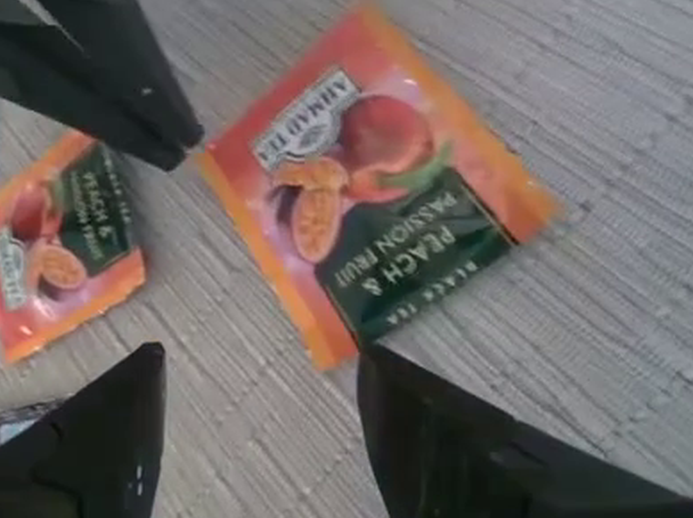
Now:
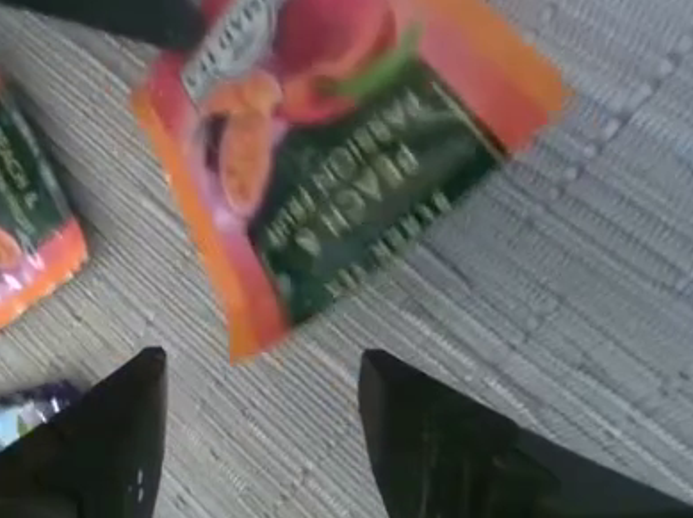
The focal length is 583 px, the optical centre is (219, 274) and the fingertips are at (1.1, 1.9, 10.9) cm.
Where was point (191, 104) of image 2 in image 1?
[263, 172]
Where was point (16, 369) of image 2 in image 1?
[52, 381]
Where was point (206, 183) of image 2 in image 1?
[277, 234]
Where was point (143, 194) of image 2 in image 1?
[198, 236]
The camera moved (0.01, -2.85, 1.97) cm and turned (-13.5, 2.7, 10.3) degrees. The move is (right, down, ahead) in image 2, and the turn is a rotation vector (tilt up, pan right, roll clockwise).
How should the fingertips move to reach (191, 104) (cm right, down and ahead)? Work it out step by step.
Match in image 1: (263, 172)
Lens distortion: small
Without the rotation = (263, 172) rotated by (13.5, -2.7, -10.3) degrees = (204, 18)
Shift in y = 18 − 104 = -86 px
Pixels from centre = 18 − 274 = -256 px
Depth = (focal length × move down − pixels from centre × move ahead) ÷ shift = (583 × (-2.85) − (-256) × 1.97) ÷ (-86) = (-1661.55 − (-504.32)) ÷ (-86) = -1157.23 ÷ (-86) = 13.5 cm
Right of the camera = (x − centre x) × depth ÷ focal length = (191 − 219) × 13.5 ÷ 583 = -0.6 cm
Down from the camera = (y − centre y) × depth ÷ focal length = (104 − 274) × 13.5 ÷ 583 = -3.9 cm
Offset = (right, down, depth) − fingertips = (-0.6, -3.9, 13.5) − (1.1, 1.9, 10.9) = (-1.7, -5.8, 2.6) cm
Is that point where the fingertips would close? no
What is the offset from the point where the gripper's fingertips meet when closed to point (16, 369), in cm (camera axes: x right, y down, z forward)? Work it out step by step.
Match in image 1: (52, 381)
Lens distortion: small
Without the rotation = (52, 381) rotated by (13.5, -2.7, -10.3) degrees = (35, 274)
Shift in y = 274 − 369 = -95 px
Pixels from centre = 274 − 274 = 0 px
Depth = (focal length × move down − pixels from centre × move ahead) ÷ shift = (583 × (-2.85) − 0 × 1.97) ÷ (-95) = (-1661.55 − 0) ÷ (-95) = -1661.55 ÷ (-95) = 17.5 cm
Right of the camera = (x − centre x) × depth ÷ focal length = (16 − 219) × 17.5 ÷ 583 = -6.1 cm
Down from the camera = (y − centre y) × depth ÷ focal length = (369 − 274) × 17.5 ÷ 583 = 2.9 cm
Offset = (right, down, depth) − fingertips = (-6.1, 2.9, 17.5) − (1.1, 1.9, 10.9) = (-7.2, 1.0, 6.6) cm
Is that point where the fingertips would close? no
